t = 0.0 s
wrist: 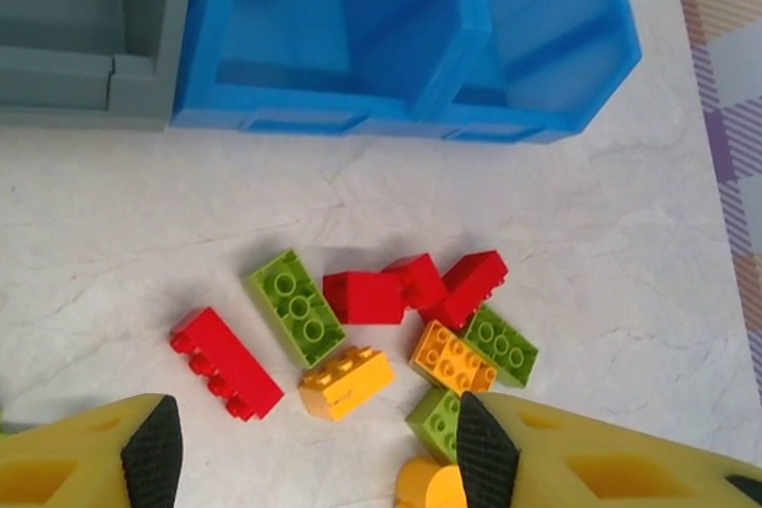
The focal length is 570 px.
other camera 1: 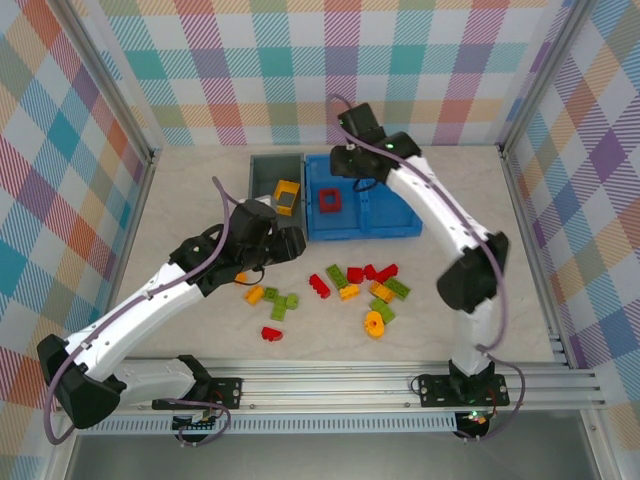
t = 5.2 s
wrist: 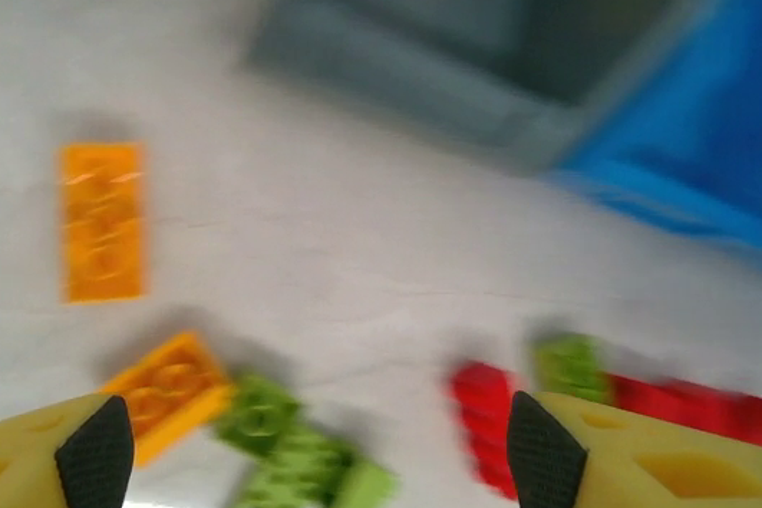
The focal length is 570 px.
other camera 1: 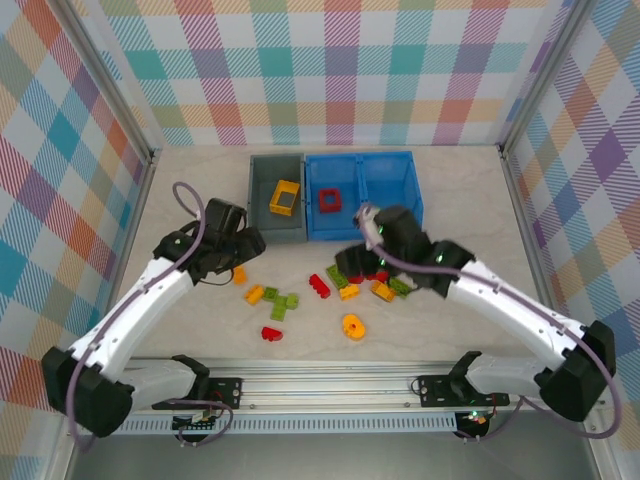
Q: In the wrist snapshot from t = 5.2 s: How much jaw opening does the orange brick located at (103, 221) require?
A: 0.032 metres
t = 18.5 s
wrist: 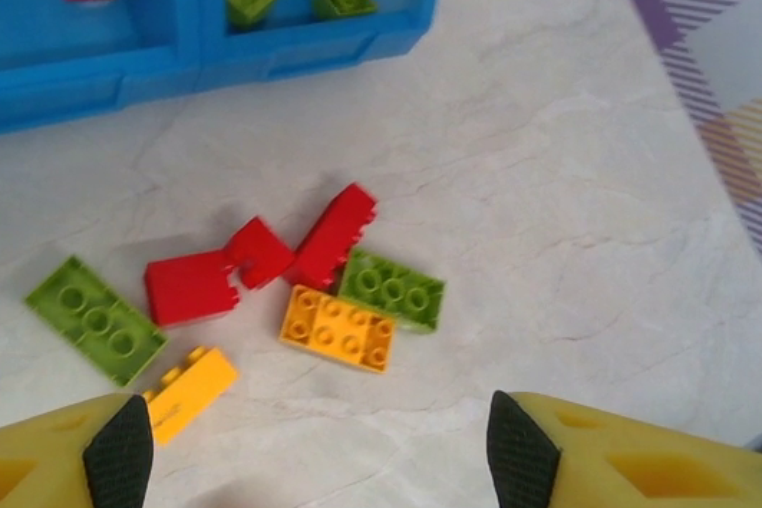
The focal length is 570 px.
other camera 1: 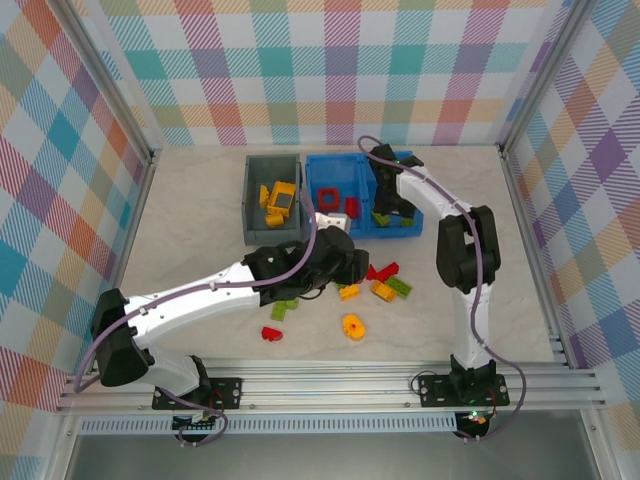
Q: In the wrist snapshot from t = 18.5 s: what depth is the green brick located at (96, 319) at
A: 0.271 metres
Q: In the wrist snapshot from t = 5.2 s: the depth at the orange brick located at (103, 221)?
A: 0.226 metres
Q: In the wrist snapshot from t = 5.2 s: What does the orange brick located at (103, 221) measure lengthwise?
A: 0.063 metres
